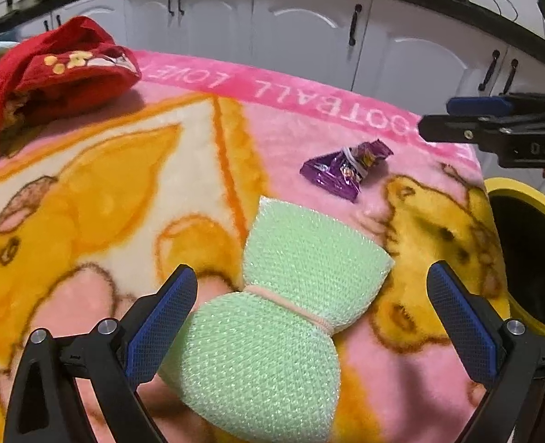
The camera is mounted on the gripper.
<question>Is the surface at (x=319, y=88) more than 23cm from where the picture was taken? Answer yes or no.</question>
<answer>Yes</answer>
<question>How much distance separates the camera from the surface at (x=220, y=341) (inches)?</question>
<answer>4.2in</answer>
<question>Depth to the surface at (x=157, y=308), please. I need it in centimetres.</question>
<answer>8.9cm</answer>
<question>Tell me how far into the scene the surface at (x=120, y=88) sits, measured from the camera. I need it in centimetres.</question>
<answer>25.7cm</answer>
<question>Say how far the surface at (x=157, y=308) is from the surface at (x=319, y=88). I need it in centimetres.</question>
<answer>34.4cm</answer>
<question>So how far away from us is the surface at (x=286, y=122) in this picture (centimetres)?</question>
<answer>27.7cm</answer>
